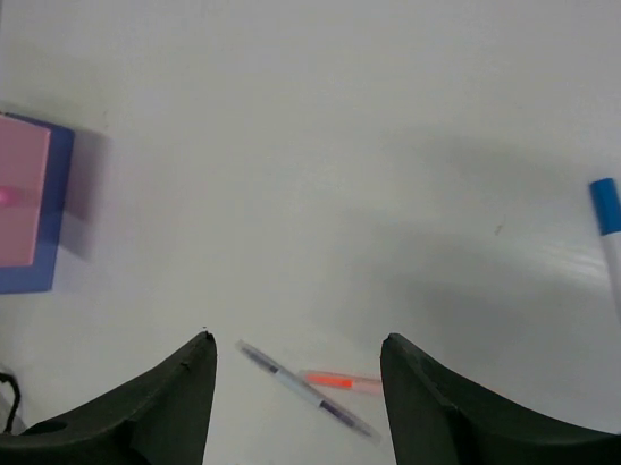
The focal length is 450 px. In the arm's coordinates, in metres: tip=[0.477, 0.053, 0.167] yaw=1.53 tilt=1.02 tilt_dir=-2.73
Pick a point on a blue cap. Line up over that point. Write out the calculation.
Blue cap: at (607, 204)
Where the gripper would land: (458, 313)
Gap right in the image ≈ 0.084 m
Gap up in the image ≈ 0.061 m
Image right, in the arm's axes = (cos(yaw), sin(yaw)) = (cos(1.53), sin(1.53)) = (0.041, 0.999)
Image up, in the arm's axes = (-sin(yaw), cos(yaw)) = (-0.999, 0.041)
Move = gap right · image right + gap up · image up = 0.084 · (0.041, 0.999) + 0.061 · (-0.999, 0.041) = (-0.057, 0.086) m
New position = tip + move = (0.477, 0.053) + (-0.057, 0.086) = (0.420, 0.139) m
Distance to move = √((-0.057)² + 0.086²) = 0.103 m
Lined up before moving (within 0.02 m)? 0.103 ≥ 0.02, so no
